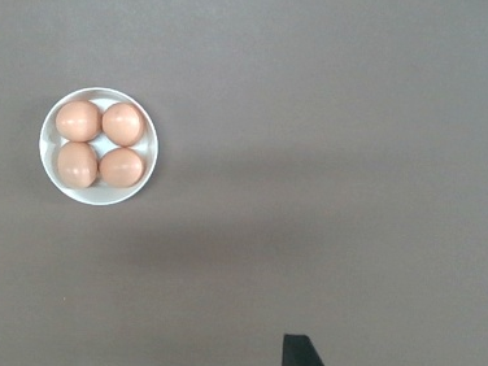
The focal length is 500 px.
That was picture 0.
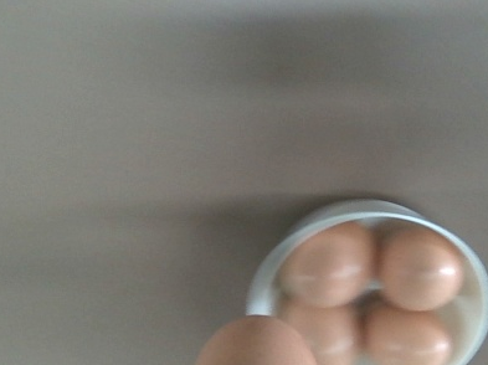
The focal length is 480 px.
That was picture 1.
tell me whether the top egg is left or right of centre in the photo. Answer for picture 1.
right
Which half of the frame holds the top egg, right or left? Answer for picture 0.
left
